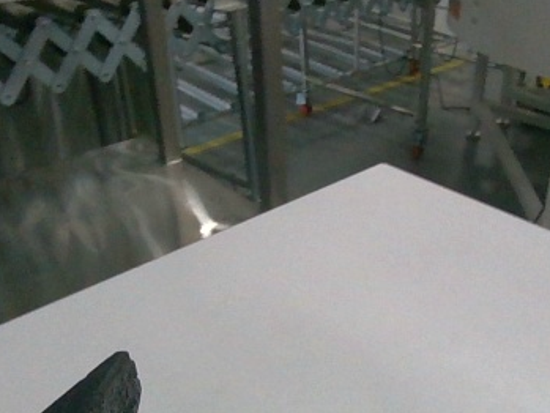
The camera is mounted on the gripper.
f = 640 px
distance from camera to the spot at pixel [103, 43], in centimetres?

165 cm.

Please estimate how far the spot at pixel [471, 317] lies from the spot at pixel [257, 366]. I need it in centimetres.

18 cm.

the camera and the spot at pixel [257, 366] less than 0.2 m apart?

Nope.

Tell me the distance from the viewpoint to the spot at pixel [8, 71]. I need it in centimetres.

156 cm.

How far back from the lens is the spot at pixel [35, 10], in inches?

61 in.

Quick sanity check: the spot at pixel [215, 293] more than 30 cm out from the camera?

Yep.

